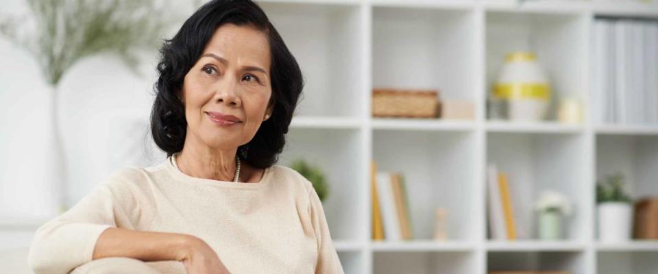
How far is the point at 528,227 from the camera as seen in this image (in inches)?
234

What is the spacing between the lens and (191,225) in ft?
8.60

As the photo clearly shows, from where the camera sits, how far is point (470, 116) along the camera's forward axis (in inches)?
220

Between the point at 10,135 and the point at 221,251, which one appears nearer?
the point at 221,251

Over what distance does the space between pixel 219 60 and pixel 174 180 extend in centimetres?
23

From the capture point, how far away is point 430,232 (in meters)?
6.05

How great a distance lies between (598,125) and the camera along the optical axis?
5.71 meters

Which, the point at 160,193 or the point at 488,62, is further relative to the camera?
the point at 488,62

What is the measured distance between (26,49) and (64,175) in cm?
48

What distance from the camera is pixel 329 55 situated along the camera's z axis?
5.96 meters

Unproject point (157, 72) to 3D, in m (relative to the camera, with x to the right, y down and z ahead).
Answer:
(-0.33, -0.12, 2.83)

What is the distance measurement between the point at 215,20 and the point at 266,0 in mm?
2660

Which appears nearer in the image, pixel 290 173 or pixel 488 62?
pixel 290 173

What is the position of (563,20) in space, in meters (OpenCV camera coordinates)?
(0.93, -0.46, 5.90)

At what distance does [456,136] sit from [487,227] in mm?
372

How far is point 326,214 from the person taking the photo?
5.86 m

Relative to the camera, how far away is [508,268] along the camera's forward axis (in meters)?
6.12

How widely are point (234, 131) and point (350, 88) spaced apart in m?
2.91

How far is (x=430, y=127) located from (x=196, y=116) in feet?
9.47

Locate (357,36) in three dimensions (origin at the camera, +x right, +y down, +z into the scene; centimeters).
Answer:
(11, -37, 550)

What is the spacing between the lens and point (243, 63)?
269 cm
